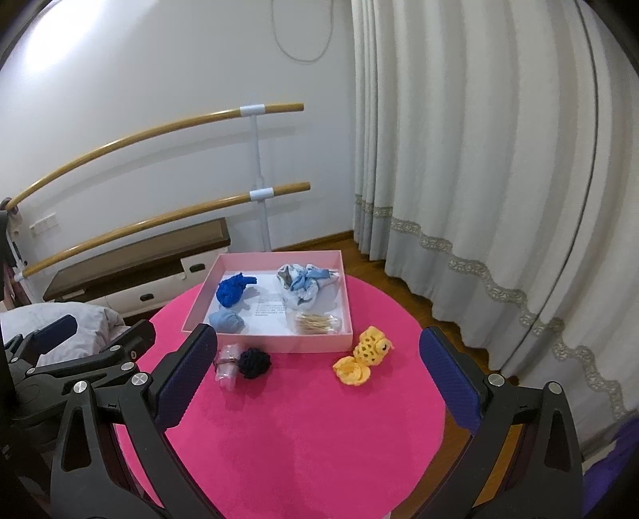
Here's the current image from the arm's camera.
Comparing the spot at (175, 382) with the pink desk at pixel (304, 431), the object at greater depth is the pink desk at pixel (304, 431).
Measured from the camera, the spot at (397, 203) is 1189 millimetres away.
The camera is separated from the spot at (395, 425) by 241 millimetres.
Taking depth into account, the pink desk at pixel (304, 431) and the spot at (239, 430) are 79 millimetres apart.
